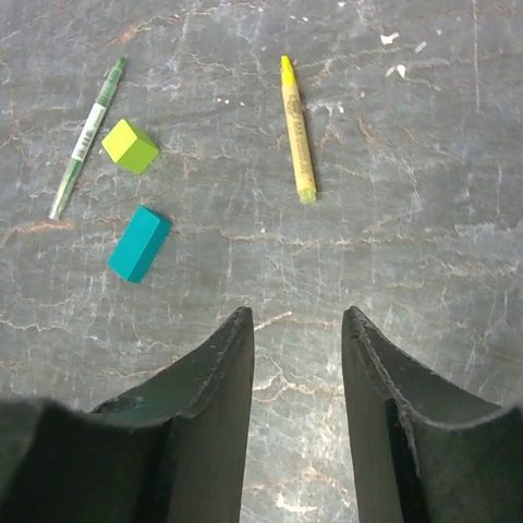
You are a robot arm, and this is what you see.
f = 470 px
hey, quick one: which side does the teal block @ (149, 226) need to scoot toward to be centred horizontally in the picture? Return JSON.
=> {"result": "right"}
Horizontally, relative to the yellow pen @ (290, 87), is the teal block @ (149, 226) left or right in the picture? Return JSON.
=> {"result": "left"}
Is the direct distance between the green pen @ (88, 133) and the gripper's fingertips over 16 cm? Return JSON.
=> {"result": true}
